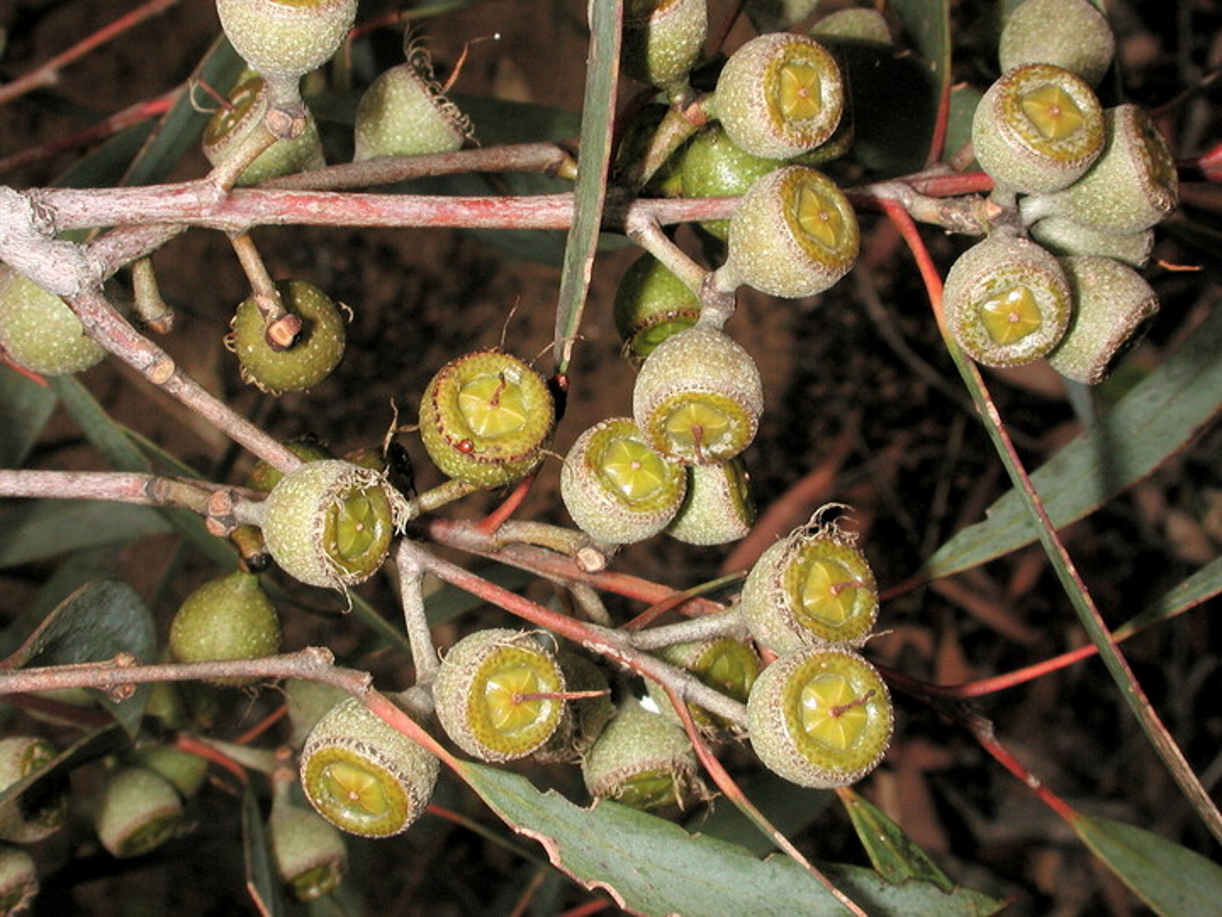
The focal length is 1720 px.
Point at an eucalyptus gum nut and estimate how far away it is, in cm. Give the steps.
Location: (1119, 180)
Edge pixels: (1025, 221), (1166, 146)
Apparent size = sqrt((1166 - 1025)**2 + (221 - 146)**2) = 160 px
Actual size ~ 1.4 cm
Distance from the camera = focal length * actual size / apparent size = 1720 * 1.4 / 160 = 15.1 cm
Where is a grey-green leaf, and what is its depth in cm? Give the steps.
Location: (693, 861)
Edge pixels: (469, 780), (993, 912)
Apparent size = sqrt((993 - 469)**2 + (912 - 780)**2) = 540 px
Actual size ~ 4.8 cm
Distance from the camera = focal length * actual size / apparent size = 1720 * 4.8 / 540 = 15.3 cm
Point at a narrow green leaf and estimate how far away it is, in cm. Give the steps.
Location: (138, 461)
Edge pixels: (58, 379), (231, 564)
Apparent size = sqrt((231 - 58)**2 + (564 - 379)**2) = 253 px
Actual size ~ 2.7 cm
Distance from the camera = focal length * actual size / apparent size = 1720 * 2.7 / 253 = 18.4 cm
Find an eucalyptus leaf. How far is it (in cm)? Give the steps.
Location: (891, 846)
Edge pixels: (840, 797), (951, 890)
Apparent size = sqrt((951 - 840)**2 + (890 - 797)**2) = 145 px
Actual size ~ 1.4 cm
Distance from the camera = focal length * actual size / apparent size = 1720 * 1.4 / 145 = 16.6 cm
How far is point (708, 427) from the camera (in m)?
0.148
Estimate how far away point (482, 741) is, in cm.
14.6
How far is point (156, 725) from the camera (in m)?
0.192
